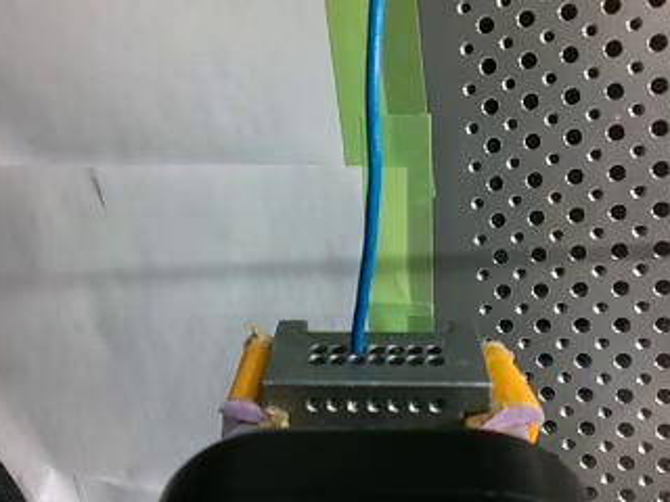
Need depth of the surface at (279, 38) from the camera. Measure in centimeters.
Around 36.4 centimeters.
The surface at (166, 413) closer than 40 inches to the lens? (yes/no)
Yes.
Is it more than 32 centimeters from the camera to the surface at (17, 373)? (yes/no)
Yes.
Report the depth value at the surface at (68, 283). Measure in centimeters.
Around 46.5 centimeters.
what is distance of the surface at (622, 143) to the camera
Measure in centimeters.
Around 31.0 centimeters.
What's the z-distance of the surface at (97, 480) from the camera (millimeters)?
Around 518 millimeters.
